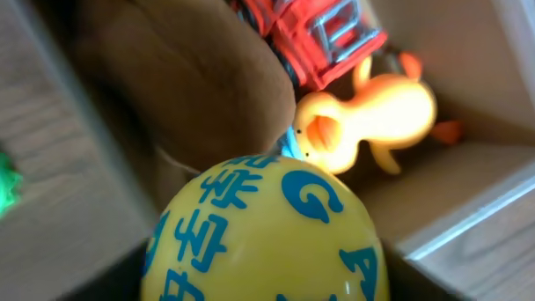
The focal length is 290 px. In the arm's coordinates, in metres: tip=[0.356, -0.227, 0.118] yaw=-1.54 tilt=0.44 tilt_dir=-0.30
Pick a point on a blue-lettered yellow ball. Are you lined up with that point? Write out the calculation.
Blue-lettered yellow ball: pixel (263, 235)
Where the gripper would land: (235, 181)
Gap right in the image ≈ -0.005 m (as if seen from straight overhead; perspective puts the point's pixel right of the landing spot)
Gap up in the image ≈ 0.016 m (as if seen from straight overhead; perspective puts the point's pixel below the landing spot)
Image right, in the arm's axes = (cos(yaw), sin(yaw)) = (cos(-1.54), sin(-1.54)) = (0.031, -1.000)
Image up, in the arm's axes = (-sin(yaw), cos(yaw)) = (1.000, 0.031)
Move = gap right · image right + gap up · image up = -0.005 · (0.031, -1.000) + 0.016 · (1.000, 0.031) = (0.016, 0.005) m
Target = tip + move = (0.356, -0.227) + (0.016, 0.005) = (0.372, -0.222) m
Length of the move = √(0.016² + 0.005²) = 0.017 m
Lined up (within 0.02 m)? 0.017 < 0.02, so yes
